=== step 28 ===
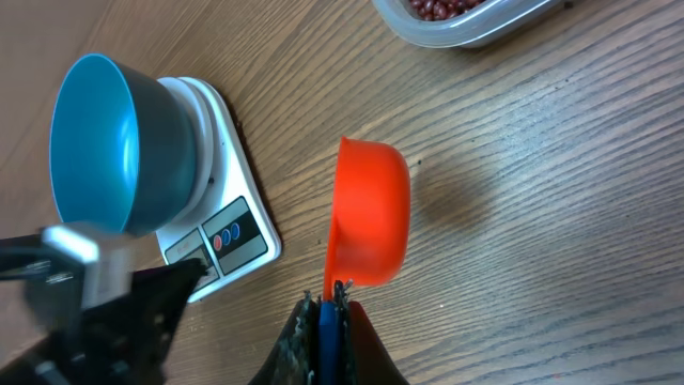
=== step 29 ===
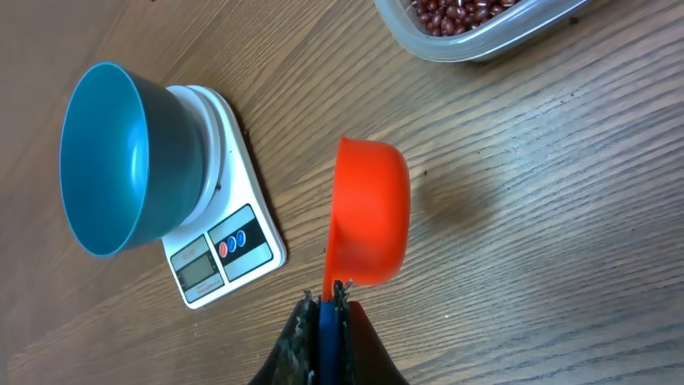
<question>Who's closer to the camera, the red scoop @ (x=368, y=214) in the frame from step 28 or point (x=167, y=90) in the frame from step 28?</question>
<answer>the red scoop @ (x=368, y=214) in the frame from step 28</answer>
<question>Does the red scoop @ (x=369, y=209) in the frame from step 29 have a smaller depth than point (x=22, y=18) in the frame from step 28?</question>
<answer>yes</answer>
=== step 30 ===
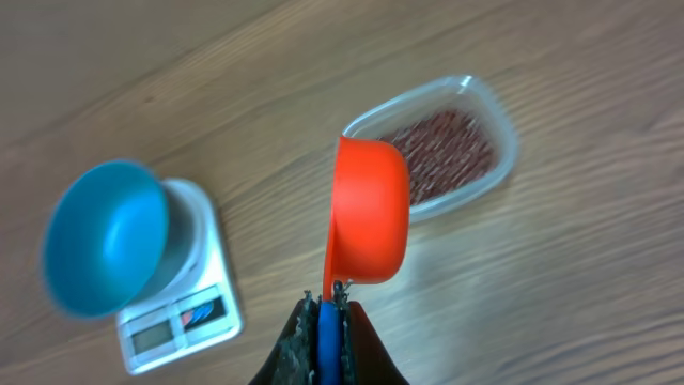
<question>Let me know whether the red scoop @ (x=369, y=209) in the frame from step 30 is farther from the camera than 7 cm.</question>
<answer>yes</answer>
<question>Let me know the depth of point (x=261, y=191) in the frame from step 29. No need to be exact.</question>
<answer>33 cm</answer>
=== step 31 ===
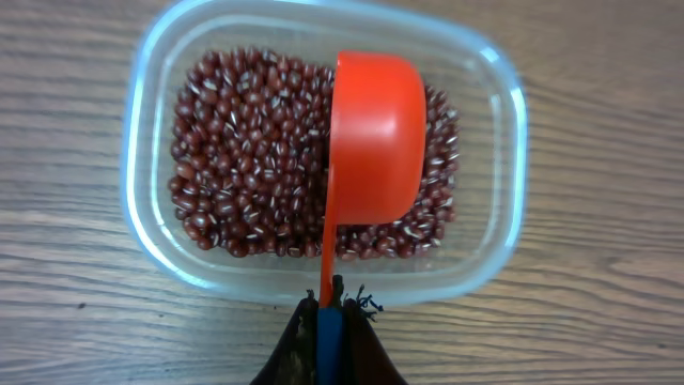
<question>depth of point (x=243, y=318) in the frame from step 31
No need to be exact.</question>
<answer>19 cm</answer>
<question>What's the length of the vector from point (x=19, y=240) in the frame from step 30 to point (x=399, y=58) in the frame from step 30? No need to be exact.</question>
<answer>64 cm</answer>
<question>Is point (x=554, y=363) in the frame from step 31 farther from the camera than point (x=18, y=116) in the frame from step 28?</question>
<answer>no</answer>
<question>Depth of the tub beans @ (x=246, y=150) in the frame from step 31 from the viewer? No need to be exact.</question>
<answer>16 cm</answer>
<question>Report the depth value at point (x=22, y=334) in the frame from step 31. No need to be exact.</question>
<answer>17 cm</answer>
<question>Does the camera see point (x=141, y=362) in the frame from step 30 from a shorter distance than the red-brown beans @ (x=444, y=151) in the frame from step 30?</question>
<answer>no</answer>
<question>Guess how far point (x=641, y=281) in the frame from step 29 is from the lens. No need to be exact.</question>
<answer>18 cm</answer>
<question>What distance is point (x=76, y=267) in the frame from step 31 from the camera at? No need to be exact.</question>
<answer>18 cm</answer>
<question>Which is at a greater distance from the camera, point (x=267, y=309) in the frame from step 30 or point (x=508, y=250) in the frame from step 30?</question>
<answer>point (x=267, y=309) in the frame from step 30</answer>
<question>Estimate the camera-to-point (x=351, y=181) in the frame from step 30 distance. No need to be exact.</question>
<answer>13 cm</answer>
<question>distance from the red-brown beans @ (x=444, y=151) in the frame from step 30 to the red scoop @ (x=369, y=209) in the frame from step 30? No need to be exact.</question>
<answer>25 cm</answer>
